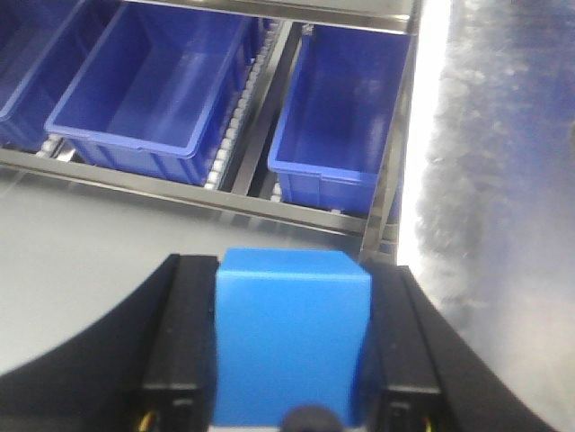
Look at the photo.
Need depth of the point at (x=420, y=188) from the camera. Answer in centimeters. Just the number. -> 30.5
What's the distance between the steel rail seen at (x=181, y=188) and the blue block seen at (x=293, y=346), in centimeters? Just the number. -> 82.8
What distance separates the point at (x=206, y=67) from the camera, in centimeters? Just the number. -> 102.8
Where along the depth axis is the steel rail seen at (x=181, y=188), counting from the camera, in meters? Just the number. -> 0.898
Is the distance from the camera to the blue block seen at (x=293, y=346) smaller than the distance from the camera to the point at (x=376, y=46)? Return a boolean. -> True
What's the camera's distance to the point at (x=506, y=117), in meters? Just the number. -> 0.333
